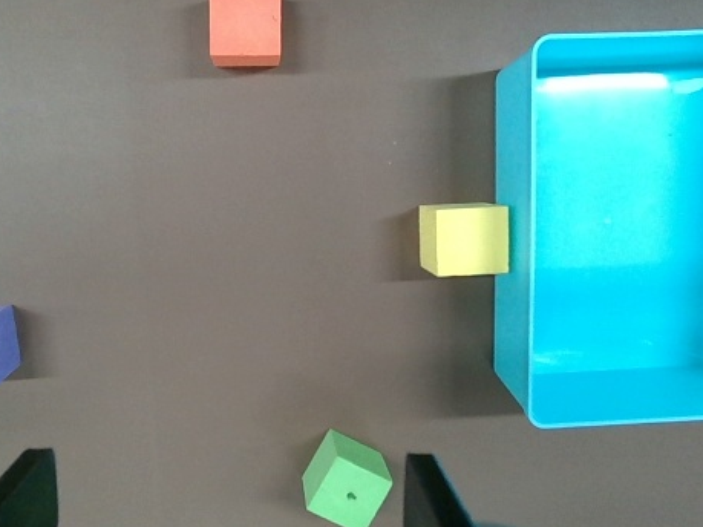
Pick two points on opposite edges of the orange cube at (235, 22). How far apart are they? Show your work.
Real size ≈ 5.9 cm
Edges: (210, 22), (281, 22)
Size in pixels = 281 - 210 = 71 px
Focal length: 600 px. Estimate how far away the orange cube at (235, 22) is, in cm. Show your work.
Depth = focal length × real size / size in pixels = 600 × 5.9 / 71 = 49.9 cm
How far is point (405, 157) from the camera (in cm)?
56.6
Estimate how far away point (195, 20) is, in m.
0.55
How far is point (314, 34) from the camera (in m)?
0.55
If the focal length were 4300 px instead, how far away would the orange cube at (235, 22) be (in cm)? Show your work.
Depth = focal length × real size / size in pixels = 4300 × 5.9 / 71 = 357.3 cm
